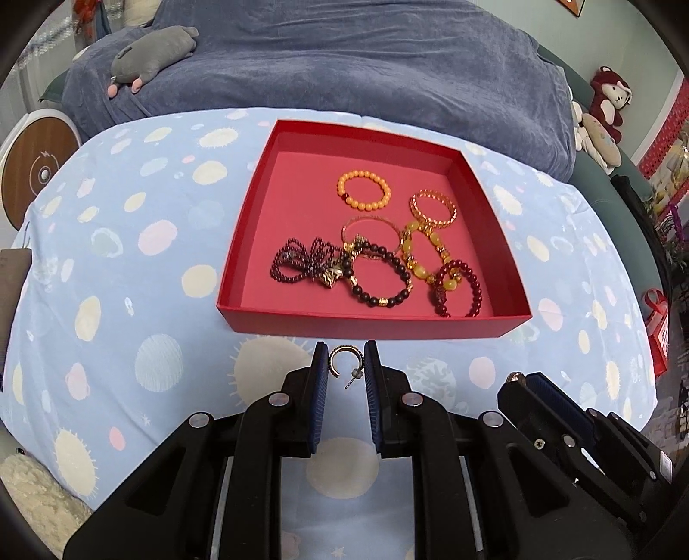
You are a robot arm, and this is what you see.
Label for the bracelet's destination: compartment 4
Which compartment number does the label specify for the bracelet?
The label specifies compartment 4.
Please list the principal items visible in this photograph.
Red tray, bracelets, hoop, gripper, tablecloth, sofa, plush toys
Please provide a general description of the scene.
A black gripper holds a small hoop-shaped piece above a surface covered with a light blue, spotted cloth. Beyond it is an open red tray containing several beaded bracelets and bangles. A sofa draped with a grey-blue cover stands in the background, with plush toys resting on it.
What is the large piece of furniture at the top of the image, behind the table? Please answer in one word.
Sofa
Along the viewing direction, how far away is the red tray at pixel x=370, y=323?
17.4 centimeters
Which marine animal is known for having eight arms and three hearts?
The octopus
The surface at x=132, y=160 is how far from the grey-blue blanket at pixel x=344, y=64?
76.7 centimeters
